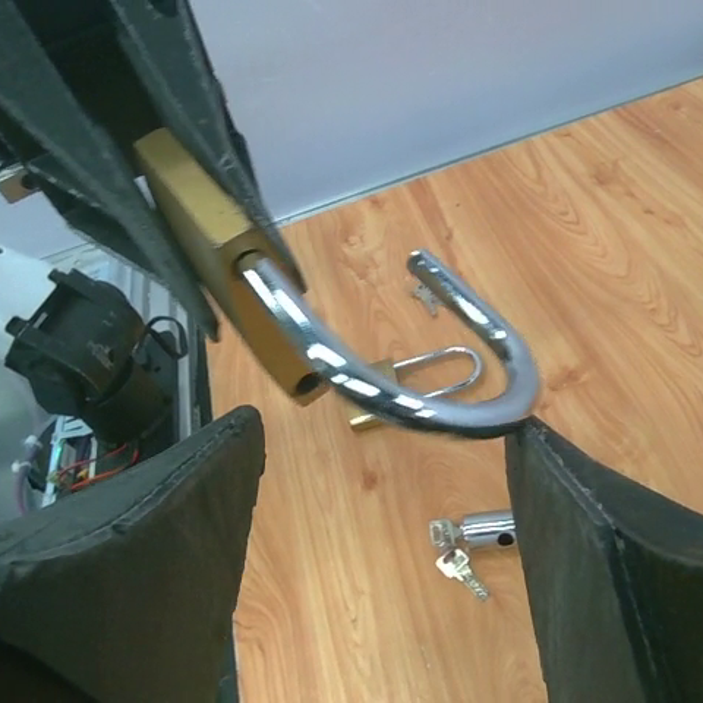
the key at 454,563 left/right of gripper: Right
TCP to the key at 454,563 along tool axis: 7.3 centimetres
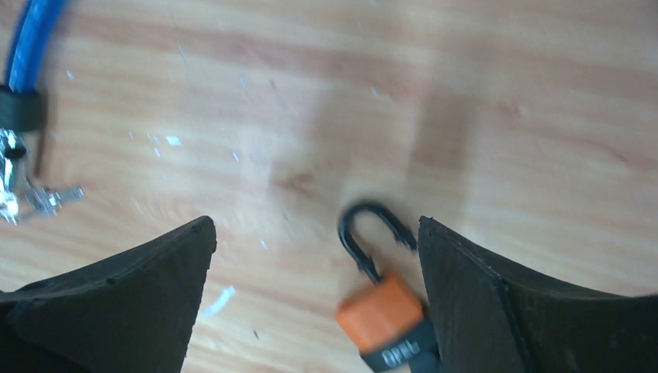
the orange padlock left/right of gripper: Right
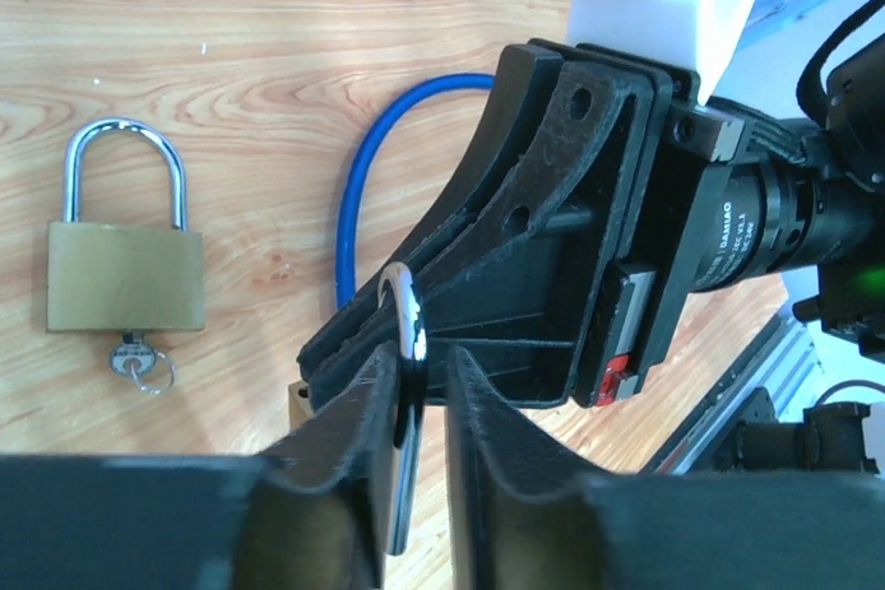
the brass padlock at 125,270 left/right of gripper: Left
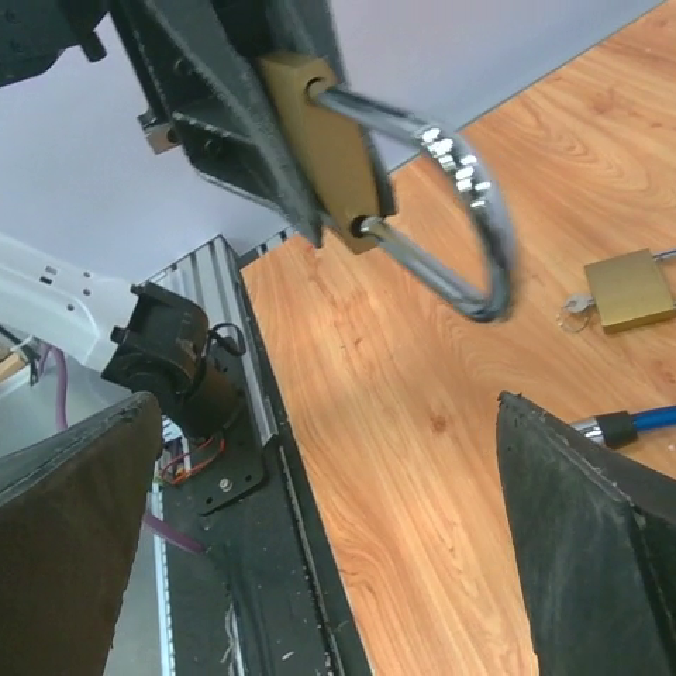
the brass padlock left/right of gripper: Right
